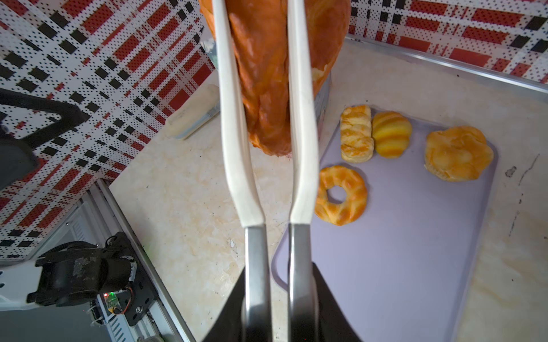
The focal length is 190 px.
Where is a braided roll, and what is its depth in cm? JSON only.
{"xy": [355, 133], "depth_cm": 36.0}
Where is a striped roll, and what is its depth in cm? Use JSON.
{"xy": [391, 134], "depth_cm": 34.7}
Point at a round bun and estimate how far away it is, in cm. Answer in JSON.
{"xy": [458, 154], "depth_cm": 29.8}
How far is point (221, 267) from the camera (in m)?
0.39
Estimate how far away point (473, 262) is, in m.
0.28
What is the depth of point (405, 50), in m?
0.48
